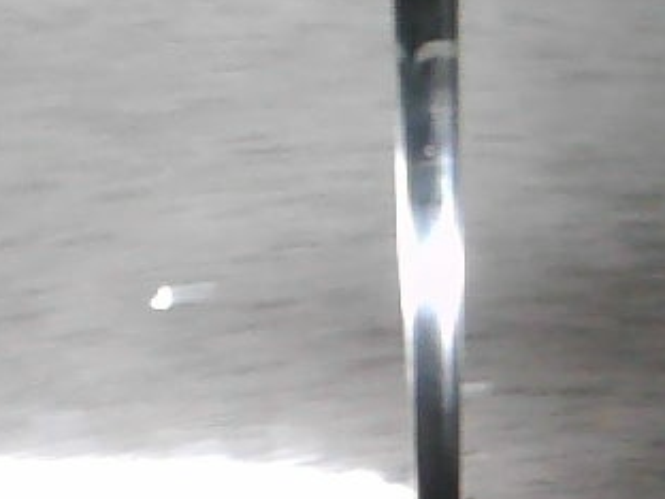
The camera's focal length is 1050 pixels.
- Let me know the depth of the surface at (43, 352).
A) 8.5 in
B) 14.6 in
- A
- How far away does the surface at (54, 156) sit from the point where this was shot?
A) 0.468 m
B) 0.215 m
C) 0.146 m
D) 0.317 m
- B
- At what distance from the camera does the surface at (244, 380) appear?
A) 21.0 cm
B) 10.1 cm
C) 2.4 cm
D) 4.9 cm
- A
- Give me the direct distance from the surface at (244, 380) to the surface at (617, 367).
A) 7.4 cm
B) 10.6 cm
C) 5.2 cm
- A
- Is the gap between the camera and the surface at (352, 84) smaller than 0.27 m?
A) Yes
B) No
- A
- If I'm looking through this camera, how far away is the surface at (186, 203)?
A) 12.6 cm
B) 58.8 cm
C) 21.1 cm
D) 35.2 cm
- C
